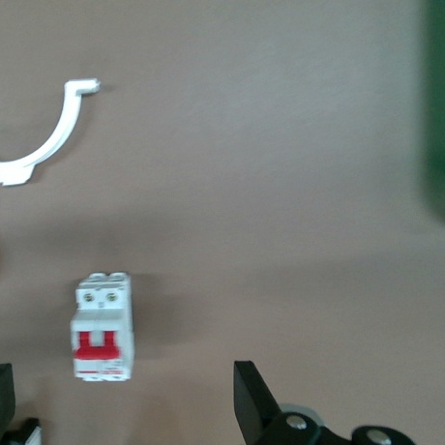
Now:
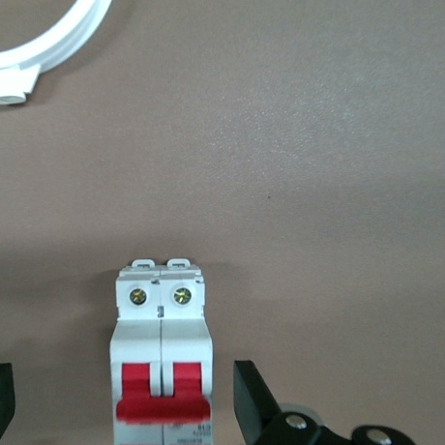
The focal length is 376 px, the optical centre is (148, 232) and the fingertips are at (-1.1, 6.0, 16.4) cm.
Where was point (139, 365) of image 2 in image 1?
[86, 332]
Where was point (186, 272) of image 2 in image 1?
[116, 283]
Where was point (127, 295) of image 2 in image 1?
[82, 296]
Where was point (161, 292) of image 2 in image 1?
[101, 295]
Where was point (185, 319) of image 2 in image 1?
[113, 309]
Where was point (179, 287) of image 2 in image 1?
[110, 292]
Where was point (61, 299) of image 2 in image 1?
[50, 295]
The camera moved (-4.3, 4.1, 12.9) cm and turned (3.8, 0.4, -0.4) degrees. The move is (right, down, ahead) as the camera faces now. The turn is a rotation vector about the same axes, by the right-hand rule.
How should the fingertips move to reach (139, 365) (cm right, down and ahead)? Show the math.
Match in image 1: (86, 332)
Lens distortion: small
Without the rotation = (86, 332) rotated by (-3.8, -0.4, 0.4) degrees = (81, 359)
Disparity in x = 81 - 139 = -58 px
Pixels from centre = 81 - 148 = -67 px
Depth = (focal length × move right - pixels from centre × move ahead) / disparity = (376 × (-4.3) - (-67) × 12.9) / (-58) = (-1616.8 - (-864.3)) / (-58) = -752.5 / (-58) = 13.0 cm
Right of the camera = (x - centre x) × depth / focal length = (139 - 148) × 13.0 / 376 = -0.3 cm
Down from the camera = (y - centre y) × depth / focal length = (365 - 232) × 13.0 / 376 = 4.6 cm
Offset = (right, down, depth) - fingertips = (-0.3, 4.6, 13.0) - (-1.1, 6.0, 16.4) = (0.8, -1.4, -3.4) cm
Between the fingers? maybe
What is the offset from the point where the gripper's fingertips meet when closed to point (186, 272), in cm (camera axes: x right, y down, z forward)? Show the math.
Match in image 1: (116, 283)
Lens distortion: small
Without the rotation = (116, 283) rotated by (-3.8, -0.4, 0.4) degrees = (113, 308)
Disparity in x = 113 - 186 = -73 px
Pixels from centre = 113 - 148 = -35 px
Depth = (focal length × move right - pixels from centre × move ahead) / disparity = (376 × (-4.3) - (-35) × 12.9) / (-73) = (-1616.8 - (-451.5)) / (-73) = -1165.3 / (-73) = 16.0 cm
Right of the camera = (x - centre x) × depth / focal length = (186 - 148) × 16.0 / 376 = 1.6 cm
Down from the camera = (y - centre y) × depth / focal length = (272 - 232) × 16.0 / 376 = 1.7 cm
Offset = (right, down, depth) - fingertips = (1.6, 1.7, 16.0) - (-1.1, 6.0, 16.4) = (2.7, -4.3, -0.4) cm
Between the fingers? no
